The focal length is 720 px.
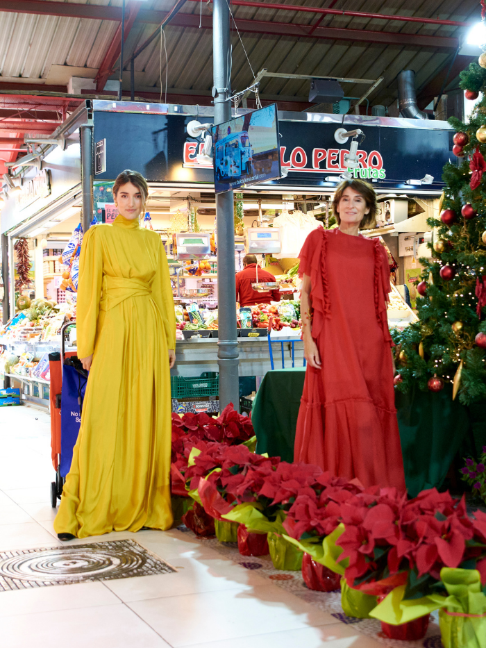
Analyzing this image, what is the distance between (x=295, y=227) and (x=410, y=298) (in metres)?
2.09

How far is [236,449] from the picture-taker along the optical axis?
3.36m

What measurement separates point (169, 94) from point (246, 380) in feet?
21.5

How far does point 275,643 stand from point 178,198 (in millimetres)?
7293

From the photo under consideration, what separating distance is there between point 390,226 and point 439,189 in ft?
3.23

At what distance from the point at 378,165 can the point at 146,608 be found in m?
6.75

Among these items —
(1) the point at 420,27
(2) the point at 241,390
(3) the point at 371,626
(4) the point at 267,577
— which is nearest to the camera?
(3) the point at 371,626

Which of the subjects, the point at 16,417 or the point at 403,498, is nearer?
the point at 403,498

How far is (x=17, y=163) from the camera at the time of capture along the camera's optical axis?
432 inches

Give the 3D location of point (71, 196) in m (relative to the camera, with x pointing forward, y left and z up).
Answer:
(8.52, 2.05, 1.51)

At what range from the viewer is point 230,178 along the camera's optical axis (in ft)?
17.2

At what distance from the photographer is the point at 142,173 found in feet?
23.6

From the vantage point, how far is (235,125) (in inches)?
204

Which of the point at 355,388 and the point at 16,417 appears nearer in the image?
the point at 355,388

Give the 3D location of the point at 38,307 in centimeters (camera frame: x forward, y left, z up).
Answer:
(1127, 322, 26)

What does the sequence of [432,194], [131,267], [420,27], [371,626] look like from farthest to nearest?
[420,27], [432,194], [131,267], [371,626]

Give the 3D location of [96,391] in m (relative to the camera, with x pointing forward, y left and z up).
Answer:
(3.57, 0.73, -0.34)

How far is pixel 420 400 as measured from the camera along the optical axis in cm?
393

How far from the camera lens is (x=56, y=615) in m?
2.38

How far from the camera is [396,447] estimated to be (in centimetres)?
328

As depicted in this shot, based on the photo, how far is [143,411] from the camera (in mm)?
3613

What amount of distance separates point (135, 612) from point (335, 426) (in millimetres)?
1214

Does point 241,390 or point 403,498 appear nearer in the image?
point 403,498
